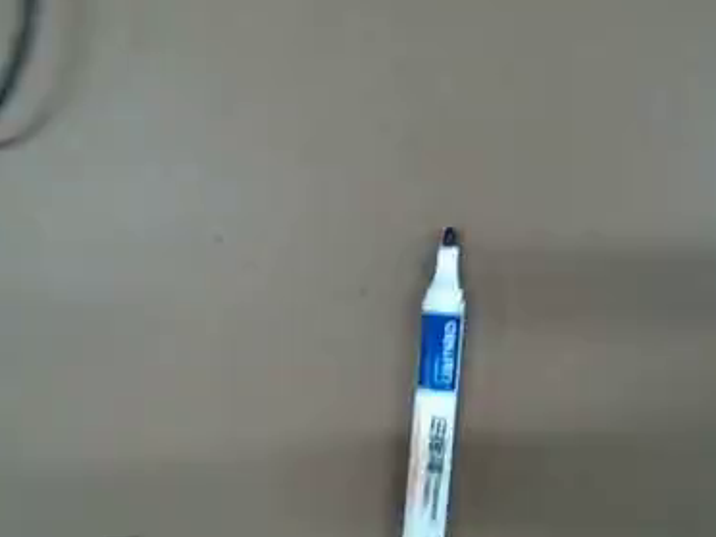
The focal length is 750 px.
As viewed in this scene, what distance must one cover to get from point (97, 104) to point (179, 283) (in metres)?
0.07

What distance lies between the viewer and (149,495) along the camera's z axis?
11.09 inches

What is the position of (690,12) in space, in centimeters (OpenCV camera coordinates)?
(11.8, -9.1, 26.5)

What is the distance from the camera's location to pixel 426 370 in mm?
262

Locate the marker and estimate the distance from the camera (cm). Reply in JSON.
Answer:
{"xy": [430, 422], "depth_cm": 26.4}

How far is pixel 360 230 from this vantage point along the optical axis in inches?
10.80

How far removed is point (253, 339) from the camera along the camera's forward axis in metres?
0.28

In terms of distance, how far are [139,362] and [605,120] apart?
192 mm

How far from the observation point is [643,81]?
26.6cm

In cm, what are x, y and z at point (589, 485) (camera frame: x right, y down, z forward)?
(8.7, 8.2, 27.1)

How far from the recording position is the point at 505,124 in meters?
0.27

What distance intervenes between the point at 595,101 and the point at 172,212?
0.16 metres

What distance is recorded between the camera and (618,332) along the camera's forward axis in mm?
269

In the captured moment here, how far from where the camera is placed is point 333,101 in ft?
0.90

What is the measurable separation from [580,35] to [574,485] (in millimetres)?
164
